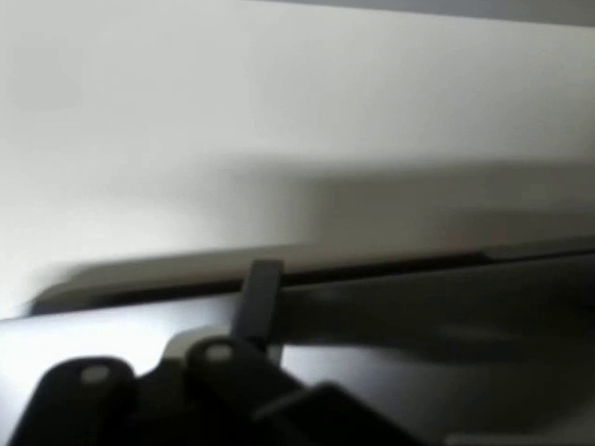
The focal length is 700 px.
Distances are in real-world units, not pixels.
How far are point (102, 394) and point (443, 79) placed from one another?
0.386ft

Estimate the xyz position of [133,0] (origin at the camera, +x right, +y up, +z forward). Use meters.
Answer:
(-0.042, 0.057, 0.181)

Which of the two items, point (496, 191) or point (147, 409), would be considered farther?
point (496, 191)

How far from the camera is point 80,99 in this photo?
18.4cm

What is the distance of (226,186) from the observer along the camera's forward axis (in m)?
0.185

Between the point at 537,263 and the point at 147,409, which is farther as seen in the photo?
the point at 537,263

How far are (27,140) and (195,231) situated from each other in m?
0.049

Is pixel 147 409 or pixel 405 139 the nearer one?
pixel 147 409

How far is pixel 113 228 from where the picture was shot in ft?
0.615

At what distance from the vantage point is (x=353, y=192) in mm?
183

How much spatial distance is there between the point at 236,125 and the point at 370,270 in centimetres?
5.2

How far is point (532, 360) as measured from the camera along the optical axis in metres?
0.173

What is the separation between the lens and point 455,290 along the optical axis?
0.169 meters

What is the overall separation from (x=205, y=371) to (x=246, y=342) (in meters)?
0.012

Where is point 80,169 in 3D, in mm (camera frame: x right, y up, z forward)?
(-57, 14, 186)

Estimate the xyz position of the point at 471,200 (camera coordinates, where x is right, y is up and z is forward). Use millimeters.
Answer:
(46, 6, 182)

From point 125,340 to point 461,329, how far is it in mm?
82

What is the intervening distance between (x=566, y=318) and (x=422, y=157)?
54mm

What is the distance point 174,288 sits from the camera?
0.187 meters

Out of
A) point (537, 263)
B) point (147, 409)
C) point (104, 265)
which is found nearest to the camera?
point (147, 409)

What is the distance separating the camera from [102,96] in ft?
0.603

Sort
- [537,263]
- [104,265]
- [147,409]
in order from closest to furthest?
1. [147,409]
2. [537,263]
3. [104,265]

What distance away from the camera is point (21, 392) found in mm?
174
